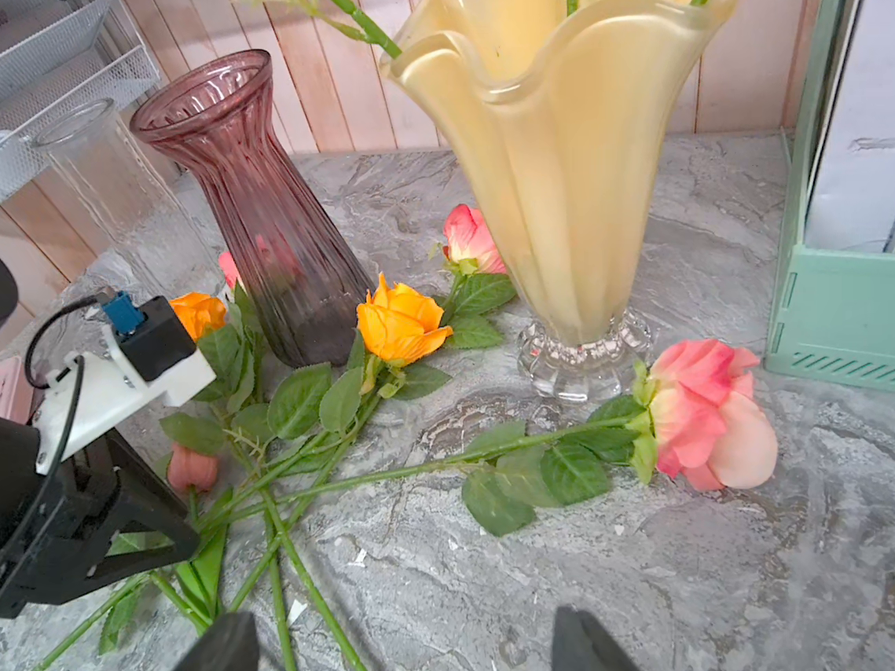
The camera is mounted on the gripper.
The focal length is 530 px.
If the orange rose at column 404, row 335 is towed to the left on screen, is it being pulled toward the purple vase at column 205, row 122?
Answer: Yes.
Using screen coordinates where y increases downward, is the dy needed to move a cursor from the thin green stem at column 320, row 604 to the orange rose at column 404, row 335 negative or positive?
Answer: Negative.
To drag the purple vase at column 205, row 122 away from the orange rose at column 404, row 335, should I pull it leftward in the picture?
Answer: Yes.
